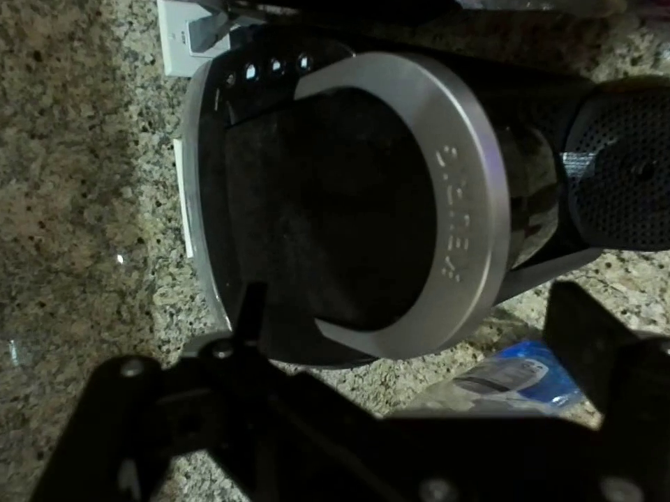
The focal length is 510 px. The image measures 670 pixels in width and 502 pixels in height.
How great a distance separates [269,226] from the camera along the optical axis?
0.265 meters

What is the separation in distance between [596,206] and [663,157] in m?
0.057

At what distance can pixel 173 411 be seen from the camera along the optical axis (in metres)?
0.109

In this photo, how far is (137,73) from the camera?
17.75 inches

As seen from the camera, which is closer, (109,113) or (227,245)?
(227,245)

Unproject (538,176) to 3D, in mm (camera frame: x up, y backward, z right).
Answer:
(38, -265, 103)

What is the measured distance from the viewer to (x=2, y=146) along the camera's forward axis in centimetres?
38.8

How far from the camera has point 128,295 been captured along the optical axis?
17.93 inches

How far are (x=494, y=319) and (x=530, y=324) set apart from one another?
0.037 metres

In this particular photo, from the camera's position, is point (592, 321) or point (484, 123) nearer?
point (592, 321)

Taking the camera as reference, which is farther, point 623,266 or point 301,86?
point 623,266

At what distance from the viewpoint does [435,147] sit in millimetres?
181

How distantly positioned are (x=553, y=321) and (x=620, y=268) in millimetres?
342

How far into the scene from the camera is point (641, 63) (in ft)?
1.357

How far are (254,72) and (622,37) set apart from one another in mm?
315

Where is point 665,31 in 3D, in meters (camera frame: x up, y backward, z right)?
(0.163, -0.392, 0.245)

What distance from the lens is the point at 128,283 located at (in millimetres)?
454

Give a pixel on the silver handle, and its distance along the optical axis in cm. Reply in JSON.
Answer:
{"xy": [472, 209], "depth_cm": 17.3}
